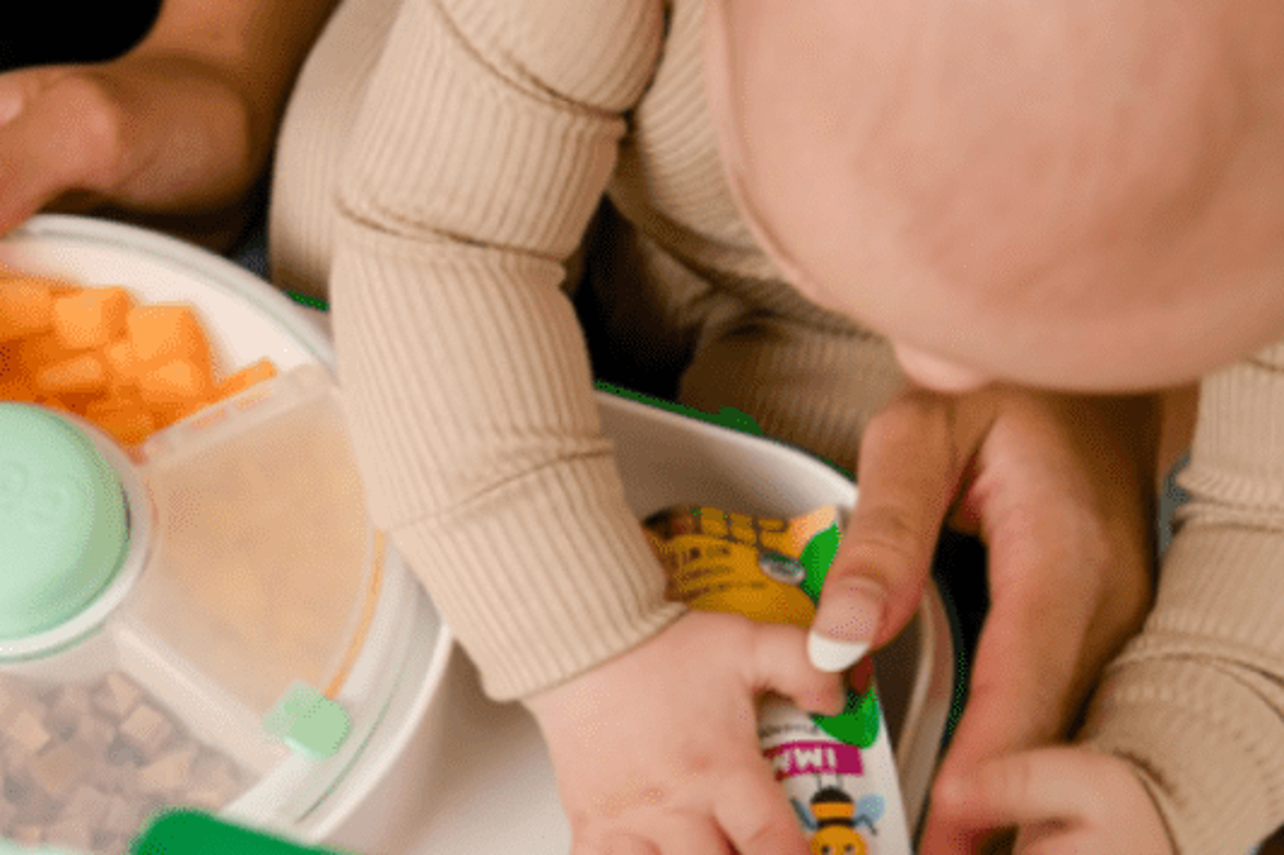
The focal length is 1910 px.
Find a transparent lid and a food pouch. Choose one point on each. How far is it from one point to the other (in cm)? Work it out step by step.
Transparent lid: pixel (261, 543), depth ≈ 46.9 cm
Food pouch: pixel (805, 762), depth ≈ 46.1 cm
Difference across the image ≈ 14.3 cm
Depth difference = 46.9 - 46.1 = 0.8 cm
Distance = sqrt(difference across the image^2 + depth difference^2) = sqrt(14.3^2 + 0.8^2) = 14.3 cm
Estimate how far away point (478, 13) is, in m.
0.469
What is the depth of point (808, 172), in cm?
34.4
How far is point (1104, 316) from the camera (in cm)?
33.5
